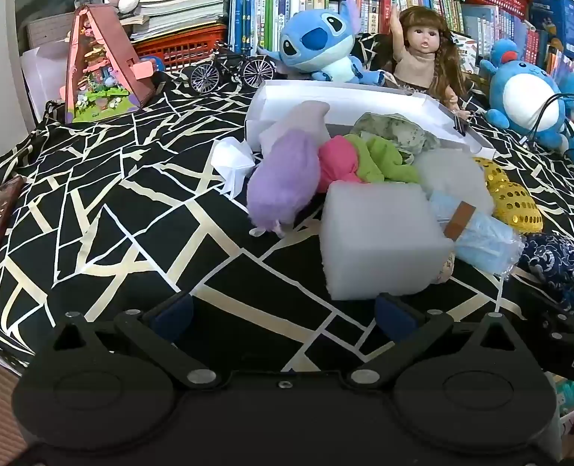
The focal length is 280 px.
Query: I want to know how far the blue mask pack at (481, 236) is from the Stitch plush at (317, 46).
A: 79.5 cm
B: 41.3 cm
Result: B
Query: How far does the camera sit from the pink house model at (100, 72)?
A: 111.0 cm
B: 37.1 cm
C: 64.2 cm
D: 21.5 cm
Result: B
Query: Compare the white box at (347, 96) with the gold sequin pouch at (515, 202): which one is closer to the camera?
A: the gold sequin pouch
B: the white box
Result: A
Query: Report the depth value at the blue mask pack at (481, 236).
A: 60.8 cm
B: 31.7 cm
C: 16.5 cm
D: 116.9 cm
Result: C
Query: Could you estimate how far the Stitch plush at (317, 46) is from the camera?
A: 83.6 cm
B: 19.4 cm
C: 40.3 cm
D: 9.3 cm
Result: C
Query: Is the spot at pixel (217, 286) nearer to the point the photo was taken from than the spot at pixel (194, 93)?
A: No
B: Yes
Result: B
